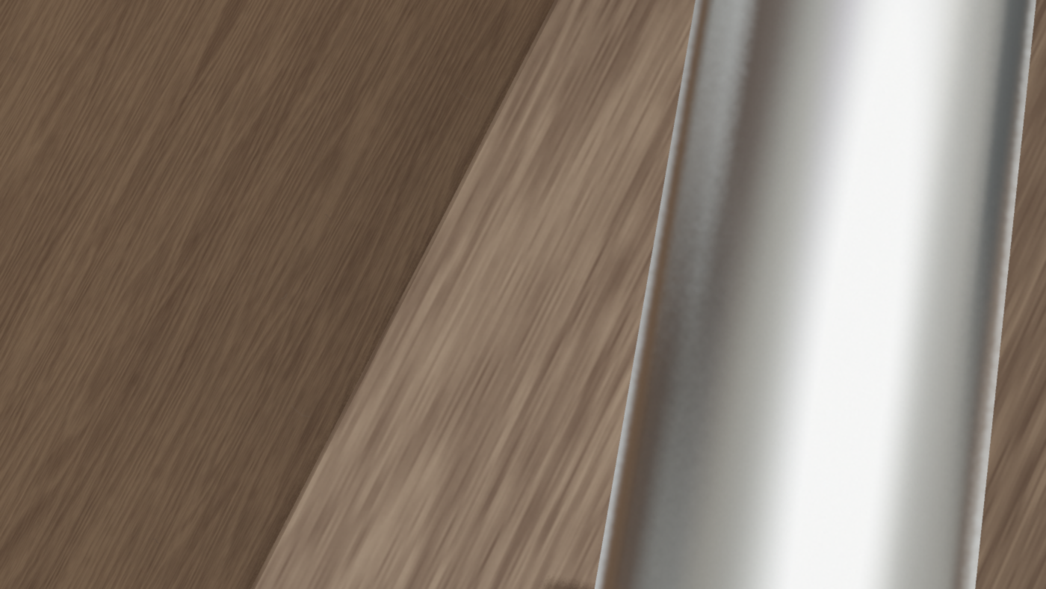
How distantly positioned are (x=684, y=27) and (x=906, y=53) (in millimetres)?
507

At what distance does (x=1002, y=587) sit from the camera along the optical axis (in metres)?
0.75

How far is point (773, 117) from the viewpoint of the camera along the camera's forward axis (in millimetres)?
287

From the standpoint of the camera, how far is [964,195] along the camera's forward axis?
0.931ft

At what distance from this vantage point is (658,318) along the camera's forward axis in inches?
11.55

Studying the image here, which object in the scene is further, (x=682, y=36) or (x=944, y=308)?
(x=682, y=36)

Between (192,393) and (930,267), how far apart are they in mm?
1280

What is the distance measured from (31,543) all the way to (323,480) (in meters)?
0.82

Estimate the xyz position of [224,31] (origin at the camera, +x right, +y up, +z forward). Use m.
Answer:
(-0.291, 0.256, 1.544)

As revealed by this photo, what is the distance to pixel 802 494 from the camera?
0.862ft

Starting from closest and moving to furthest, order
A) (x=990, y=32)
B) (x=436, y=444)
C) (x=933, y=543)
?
(x=933, y=543)
(x=990, y=32)
(x=436, y=444)

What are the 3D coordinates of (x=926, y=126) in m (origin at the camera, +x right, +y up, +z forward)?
(0.072, 0.030, 0.282)

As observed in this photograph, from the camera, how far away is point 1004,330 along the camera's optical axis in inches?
30.19

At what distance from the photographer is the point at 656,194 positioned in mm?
773

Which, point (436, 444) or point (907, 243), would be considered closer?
point (907, 243)

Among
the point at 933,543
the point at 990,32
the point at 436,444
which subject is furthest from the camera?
the point at 436,444

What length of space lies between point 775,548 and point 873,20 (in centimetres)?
9.8

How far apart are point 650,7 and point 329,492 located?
0.28 meters

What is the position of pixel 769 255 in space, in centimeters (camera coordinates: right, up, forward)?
(4.3, 0.7, 27.8)

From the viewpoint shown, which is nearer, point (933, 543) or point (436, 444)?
point (933, 543)

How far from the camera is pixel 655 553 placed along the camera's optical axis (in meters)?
0.27

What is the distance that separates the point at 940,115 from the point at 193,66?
4.357 ft

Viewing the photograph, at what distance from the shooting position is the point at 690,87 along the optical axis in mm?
311
